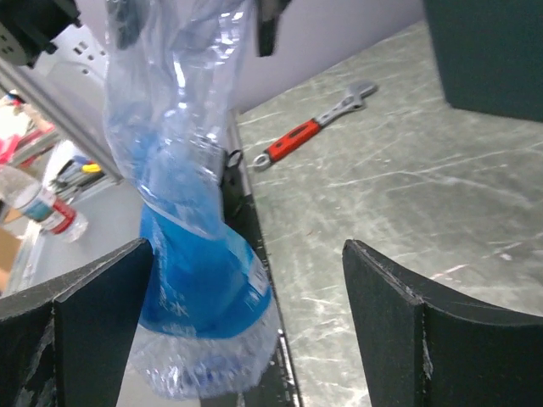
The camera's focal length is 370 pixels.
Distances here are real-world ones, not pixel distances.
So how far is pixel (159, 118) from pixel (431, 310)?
7.8 cm.
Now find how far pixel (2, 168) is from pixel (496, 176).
78.8 cm.
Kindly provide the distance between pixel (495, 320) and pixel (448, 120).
53.7 cm.
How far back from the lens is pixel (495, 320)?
6.7 cm.
